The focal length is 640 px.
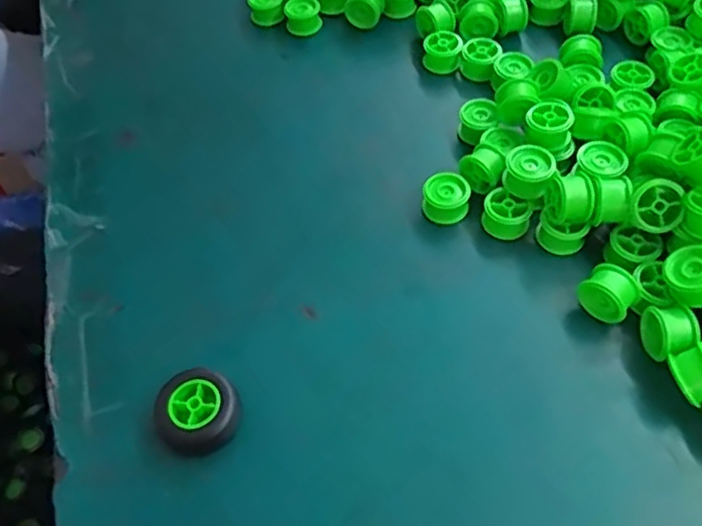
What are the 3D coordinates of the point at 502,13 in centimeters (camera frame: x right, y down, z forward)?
(13.5, -22.3, 56.8)

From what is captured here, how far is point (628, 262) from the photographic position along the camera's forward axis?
0.42 meters

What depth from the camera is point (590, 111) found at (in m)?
0.48

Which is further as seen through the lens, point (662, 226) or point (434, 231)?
point (434, 231)

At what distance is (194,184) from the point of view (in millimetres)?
500

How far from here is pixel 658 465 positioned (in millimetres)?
372

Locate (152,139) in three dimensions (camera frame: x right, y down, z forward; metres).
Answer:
(-0.166, -0.103, 0.531)

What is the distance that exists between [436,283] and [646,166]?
0.531 feet

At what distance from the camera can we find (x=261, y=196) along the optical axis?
19.05 inches

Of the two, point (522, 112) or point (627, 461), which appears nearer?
point (627, 461)

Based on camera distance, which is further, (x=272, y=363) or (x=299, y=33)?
(x=299, y=33)

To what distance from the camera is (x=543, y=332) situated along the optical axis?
42.9 cm

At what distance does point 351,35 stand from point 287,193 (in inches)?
8.59

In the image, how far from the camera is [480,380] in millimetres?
415

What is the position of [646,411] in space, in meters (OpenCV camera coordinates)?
(0.181, 0.091, 0.389)

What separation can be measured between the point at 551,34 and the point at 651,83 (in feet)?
0.41

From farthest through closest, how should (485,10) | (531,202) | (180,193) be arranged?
(485,10) > (180,193) > (531,202)

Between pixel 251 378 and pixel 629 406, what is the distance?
0.24m

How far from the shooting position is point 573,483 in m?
0.37

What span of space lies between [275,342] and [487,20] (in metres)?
0.35

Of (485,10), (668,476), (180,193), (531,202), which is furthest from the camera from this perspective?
(485,10)

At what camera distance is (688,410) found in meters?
0.38

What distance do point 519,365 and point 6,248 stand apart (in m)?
0.79
